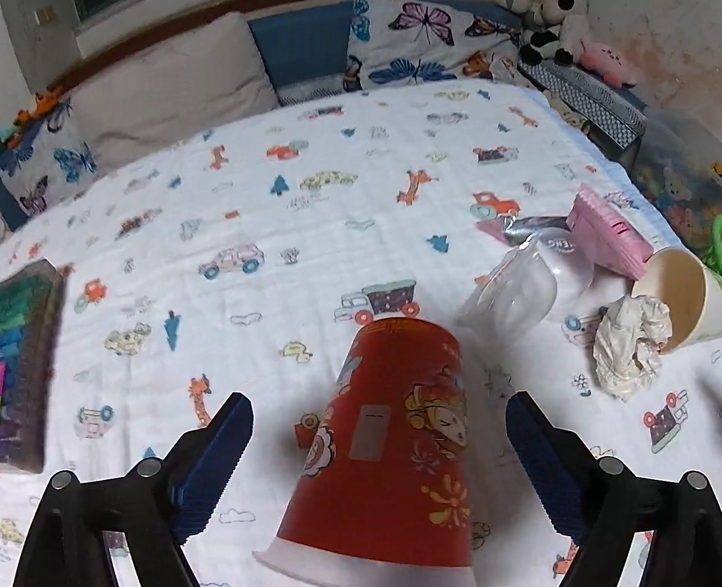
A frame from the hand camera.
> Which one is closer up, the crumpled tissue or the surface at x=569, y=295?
the crumpled tissue
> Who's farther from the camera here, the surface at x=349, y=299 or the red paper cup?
the surface at x=349, y=299
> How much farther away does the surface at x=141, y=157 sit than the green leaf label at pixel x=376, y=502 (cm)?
There isn't a green leaf label in this view.
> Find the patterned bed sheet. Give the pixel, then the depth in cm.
x=276, y=234, 26.8 cm
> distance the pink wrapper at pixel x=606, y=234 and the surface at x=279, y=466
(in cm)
about 22.4 cm
